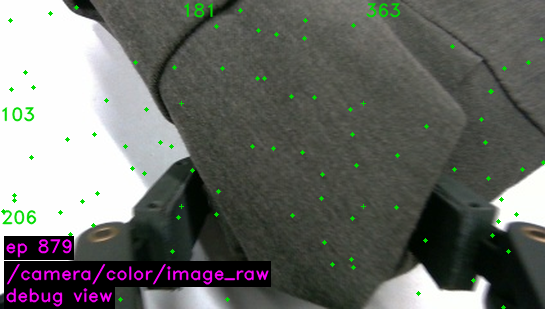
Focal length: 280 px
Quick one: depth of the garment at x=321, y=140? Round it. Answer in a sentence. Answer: In camera coordinates, the garment at x=321, y=140 has a depth of 7 cm.
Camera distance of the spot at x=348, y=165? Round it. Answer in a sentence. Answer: Relative to the camera, the spot at x=348, y=165 sits at a depth of 7 cm.
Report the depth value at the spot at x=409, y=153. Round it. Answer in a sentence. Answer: The camera is separated from the spot at x=409, y=153 by 7 cm.
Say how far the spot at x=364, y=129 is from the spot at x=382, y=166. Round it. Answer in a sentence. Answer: A string stretched from the spot at x=364, y=129 to the spot at x=382, y=166 would measure 1 cm.
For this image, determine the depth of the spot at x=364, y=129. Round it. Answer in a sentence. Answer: From the viewpoint of this photo, the spot at x=364, y=129 is 7 cm away.
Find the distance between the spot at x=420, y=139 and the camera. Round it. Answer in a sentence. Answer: As far as I can tell, the spot at x=420, y=139 is 7 cm from the camera.
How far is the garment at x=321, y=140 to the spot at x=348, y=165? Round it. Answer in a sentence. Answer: Between the garment at x=321, y=140 and the spot at x=348, y=165, the distance is 1 cm.
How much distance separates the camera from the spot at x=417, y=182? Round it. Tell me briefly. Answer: The spot at x=417, y=182 sits 7 cm from the camera.
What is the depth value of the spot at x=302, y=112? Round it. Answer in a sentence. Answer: From the viewpoint of this photo, the spot at x=302, y=112 is 7 cm away.
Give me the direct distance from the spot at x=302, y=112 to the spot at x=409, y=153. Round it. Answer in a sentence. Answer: The straight-line distance between the spot at x=302, y=112 and the spot at x=409, y=153 is 3 cm.
